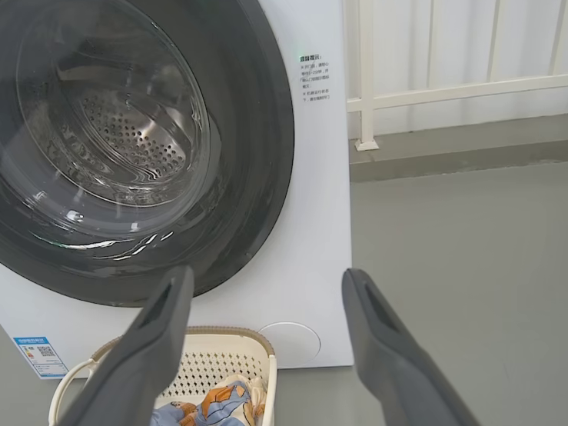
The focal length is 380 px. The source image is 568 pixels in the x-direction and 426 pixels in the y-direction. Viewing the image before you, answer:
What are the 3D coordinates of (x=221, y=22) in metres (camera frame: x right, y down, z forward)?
(-0.056, -0.172, 0.338)

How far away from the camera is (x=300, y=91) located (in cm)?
39.9

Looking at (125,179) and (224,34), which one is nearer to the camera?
(224,34)

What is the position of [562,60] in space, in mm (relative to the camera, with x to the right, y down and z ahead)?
(800, -440, 1127)

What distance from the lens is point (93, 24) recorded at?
0.382 meters

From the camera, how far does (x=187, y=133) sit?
0.448 metres

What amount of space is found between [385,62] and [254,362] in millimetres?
1002

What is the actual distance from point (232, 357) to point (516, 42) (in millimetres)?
1165

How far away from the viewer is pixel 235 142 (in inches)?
15.60

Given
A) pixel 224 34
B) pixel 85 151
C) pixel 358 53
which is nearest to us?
pixel 224 34

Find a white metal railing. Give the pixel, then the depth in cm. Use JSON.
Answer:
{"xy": [532, 81], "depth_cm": 113.0}

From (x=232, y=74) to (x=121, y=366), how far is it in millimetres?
336

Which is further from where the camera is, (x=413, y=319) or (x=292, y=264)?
(x=413, y=319)

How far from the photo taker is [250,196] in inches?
16.35

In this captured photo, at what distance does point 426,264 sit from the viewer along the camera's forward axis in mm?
810

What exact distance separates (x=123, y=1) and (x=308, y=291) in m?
0.401

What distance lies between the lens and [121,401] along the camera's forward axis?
65 mm

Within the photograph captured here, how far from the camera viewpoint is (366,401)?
54.9cm
